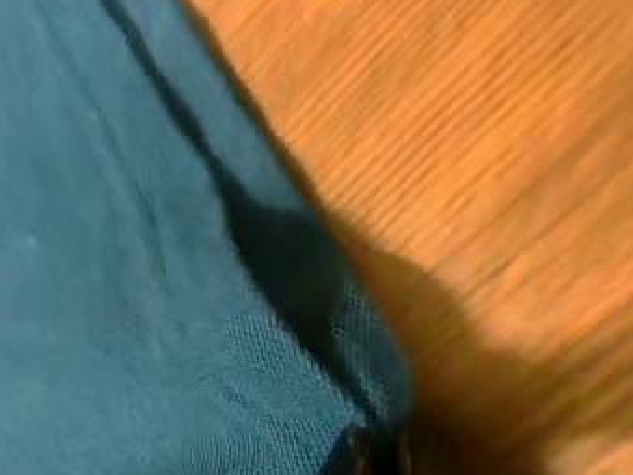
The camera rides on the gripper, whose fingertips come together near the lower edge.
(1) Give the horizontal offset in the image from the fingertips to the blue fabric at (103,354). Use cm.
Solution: Left 6.1cm
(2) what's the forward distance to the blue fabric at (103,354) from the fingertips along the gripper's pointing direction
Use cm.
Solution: About 2.9cm
